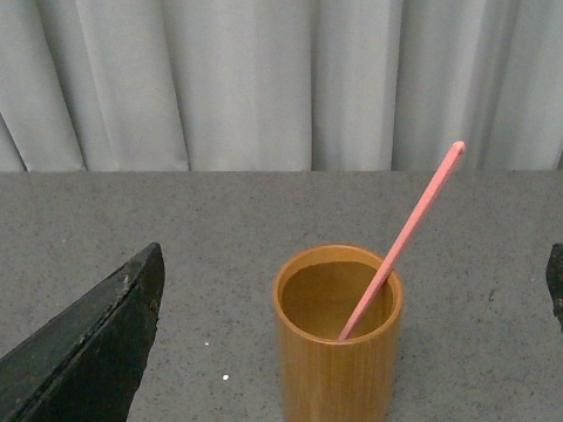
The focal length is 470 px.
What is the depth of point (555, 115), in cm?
62.8
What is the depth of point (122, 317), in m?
0.08
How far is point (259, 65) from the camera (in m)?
0.56
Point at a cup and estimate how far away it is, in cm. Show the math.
Location: (336, 380)
Edges: (278, 335), (397, 335)
Size in pixels = 397 - 278 = 119 px
True size ~ 7.2 cm
Distance = focal length * true size / size in pixels = 470 * 7.2 / 119 = 28.4 cm
